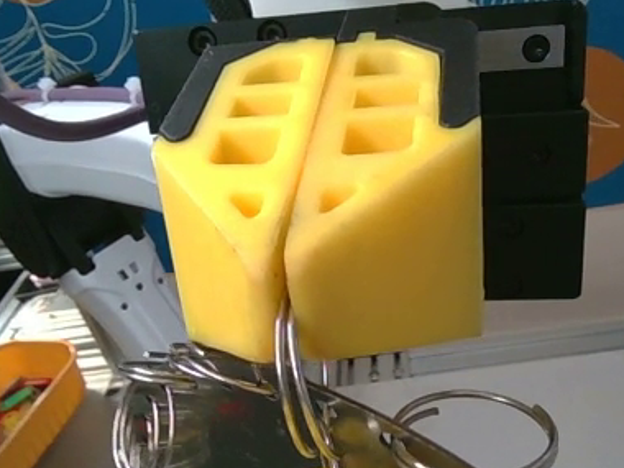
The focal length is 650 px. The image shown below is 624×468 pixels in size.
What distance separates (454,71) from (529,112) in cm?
5.0

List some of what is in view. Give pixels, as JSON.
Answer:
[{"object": "keyring", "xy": [478, 454]}]

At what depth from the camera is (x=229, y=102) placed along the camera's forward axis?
107 millimetres

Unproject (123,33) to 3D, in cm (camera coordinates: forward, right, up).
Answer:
(67.3, -18.9, 20.2)

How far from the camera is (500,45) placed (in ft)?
0.471

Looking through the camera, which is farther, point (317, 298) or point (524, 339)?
point (524, 339)

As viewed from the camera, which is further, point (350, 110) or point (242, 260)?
point (350, 110)

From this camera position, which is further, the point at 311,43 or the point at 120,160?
the point at 120,160

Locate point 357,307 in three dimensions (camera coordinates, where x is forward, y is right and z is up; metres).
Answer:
(0.081, 0.006, -0.009)

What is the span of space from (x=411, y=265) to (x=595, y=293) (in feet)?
2.609

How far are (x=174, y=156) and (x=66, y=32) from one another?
0.652 meters

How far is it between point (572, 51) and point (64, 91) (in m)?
0.364

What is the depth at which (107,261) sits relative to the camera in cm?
46.6

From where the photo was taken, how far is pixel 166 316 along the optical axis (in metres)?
0.490

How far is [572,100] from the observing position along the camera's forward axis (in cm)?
14.4

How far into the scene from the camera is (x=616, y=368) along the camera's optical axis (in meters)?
0.686

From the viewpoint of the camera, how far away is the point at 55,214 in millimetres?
445

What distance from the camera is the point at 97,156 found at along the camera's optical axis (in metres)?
0.370
